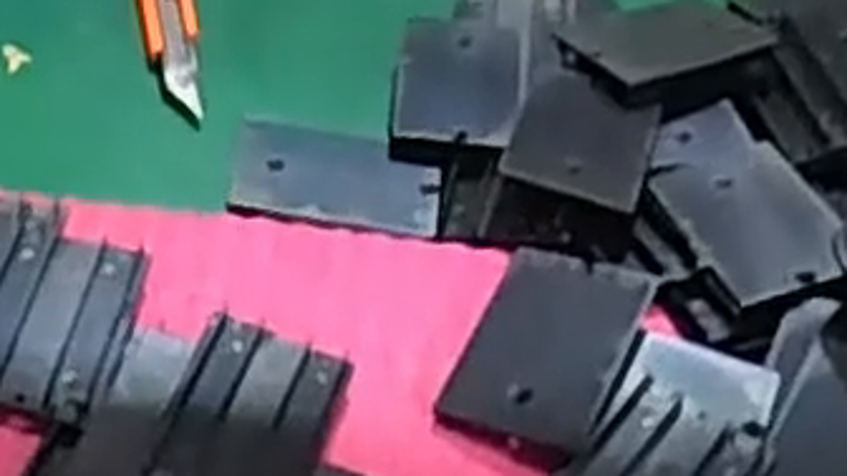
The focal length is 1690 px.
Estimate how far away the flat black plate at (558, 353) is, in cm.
40.1
